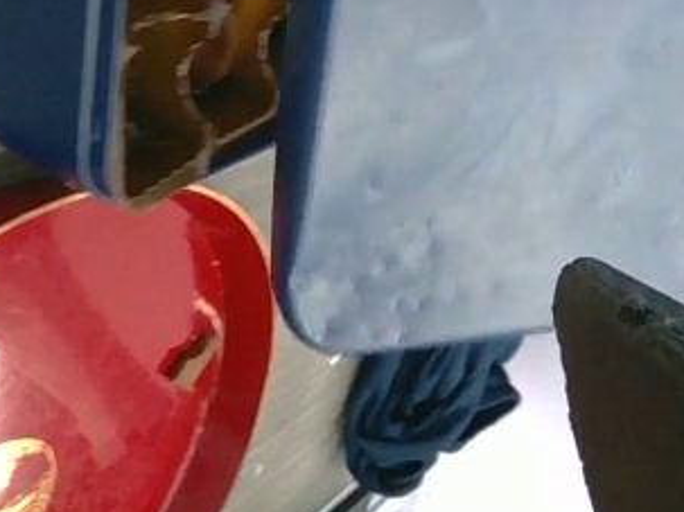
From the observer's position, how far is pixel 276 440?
23.58 inches

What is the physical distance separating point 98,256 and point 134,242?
0.018m

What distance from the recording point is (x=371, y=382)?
2.170 ft

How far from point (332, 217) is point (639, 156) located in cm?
8.2

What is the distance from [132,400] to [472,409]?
0.360 m

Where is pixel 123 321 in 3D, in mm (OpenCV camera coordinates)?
(-88, 26, 391)

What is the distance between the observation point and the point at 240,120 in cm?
30.7

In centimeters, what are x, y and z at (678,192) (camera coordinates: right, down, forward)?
(8.8, -1.7, 26.2)

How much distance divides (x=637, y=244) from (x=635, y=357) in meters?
0.157

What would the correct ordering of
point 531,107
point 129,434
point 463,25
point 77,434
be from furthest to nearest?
point 129,434 > point 77,434 > point 531,107 > point 463,25

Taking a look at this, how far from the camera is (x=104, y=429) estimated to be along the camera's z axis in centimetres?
41.7

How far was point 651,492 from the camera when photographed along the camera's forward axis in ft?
0.380

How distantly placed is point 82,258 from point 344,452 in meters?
0.403

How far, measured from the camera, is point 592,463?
0.446 feet

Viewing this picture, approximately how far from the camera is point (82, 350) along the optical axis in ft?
1.231

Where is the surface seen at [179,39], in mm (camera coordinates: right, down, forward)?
(-47, -62, 272)

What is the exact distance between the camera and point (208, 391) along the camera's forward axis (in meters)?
0.482

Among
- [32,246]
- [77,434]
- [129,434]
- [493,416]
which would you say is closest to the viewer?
[32,246]

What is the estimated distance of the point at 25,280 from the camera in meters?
0.328

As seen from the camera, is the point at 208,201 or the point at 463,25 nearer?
the point at 463,25

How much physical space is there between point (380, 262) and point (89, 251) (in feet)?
0.490
